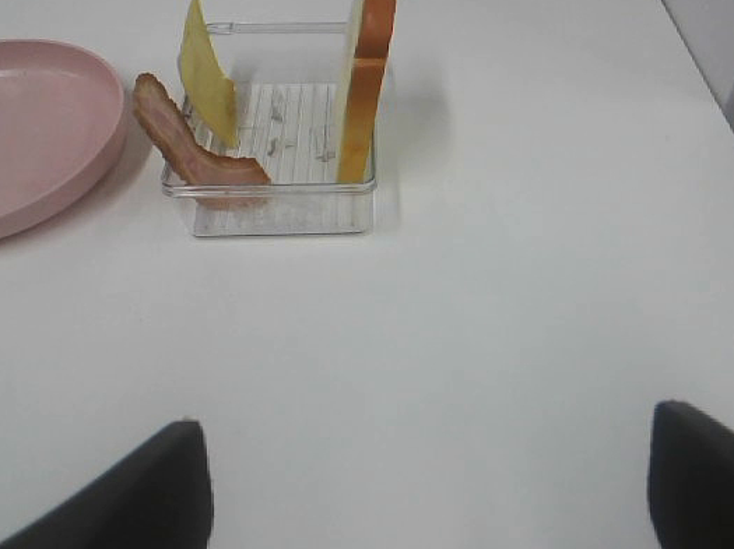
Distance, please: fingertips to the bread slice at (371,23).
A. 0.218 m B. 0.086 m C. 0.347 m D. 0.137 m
C
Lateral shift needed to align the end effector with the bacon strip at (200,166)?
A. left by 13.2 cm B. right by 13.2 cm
A
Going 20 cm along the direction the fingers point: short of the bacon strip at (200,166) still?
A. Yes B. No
A
